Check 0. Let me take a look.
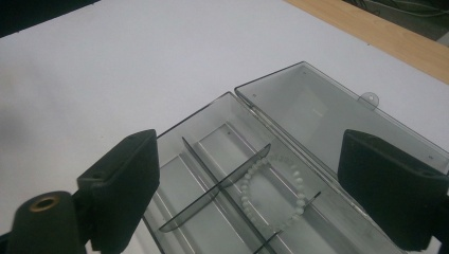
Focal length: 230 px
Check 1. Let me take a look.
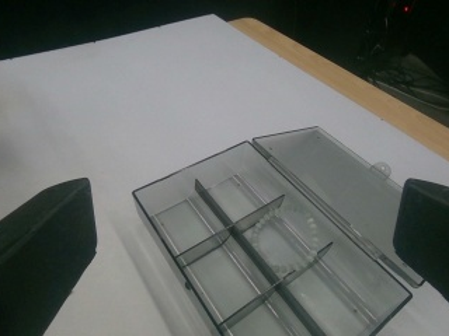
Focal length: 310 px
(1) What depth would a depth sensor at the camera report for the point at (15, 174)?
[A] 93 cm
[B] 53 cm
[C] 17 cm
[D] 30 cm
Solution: [D]
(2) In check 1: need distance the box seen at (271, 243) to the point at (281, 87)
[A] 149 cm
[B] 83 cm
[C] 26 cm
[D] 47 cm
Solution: [C]
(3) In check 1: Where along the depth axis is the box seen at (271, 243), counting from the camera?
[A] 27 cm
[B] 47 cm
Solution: [A]
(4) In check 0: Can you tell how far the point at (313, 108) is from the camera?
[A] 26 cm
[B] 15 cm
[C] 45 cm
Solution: [A]
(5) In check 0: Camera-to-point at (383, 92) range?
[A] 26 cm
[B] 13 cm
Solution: [A]
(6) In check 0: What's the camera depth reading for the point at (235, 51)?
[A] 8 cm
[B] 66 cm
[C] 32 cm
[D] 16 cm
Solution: [C]
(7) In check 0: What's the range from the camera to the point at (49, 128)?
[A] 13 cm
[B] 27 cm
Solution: [B]
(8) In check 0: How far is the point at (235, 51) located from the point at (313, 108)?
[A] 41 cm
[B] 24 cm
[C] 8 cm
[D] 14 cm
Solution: [D]
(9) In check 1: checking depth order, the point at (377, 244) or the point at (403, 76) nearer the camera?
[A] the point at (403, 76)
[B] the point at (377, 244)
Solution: [B]
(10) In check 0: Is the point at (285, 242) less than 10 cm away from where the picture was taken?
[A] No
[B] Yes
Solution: [A]
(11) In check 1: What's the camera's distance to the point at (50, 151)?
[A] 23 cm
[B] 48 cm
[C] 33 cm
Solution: [C]
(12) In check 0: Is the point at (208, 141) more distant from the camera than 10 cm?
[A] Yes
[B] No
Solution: [A]
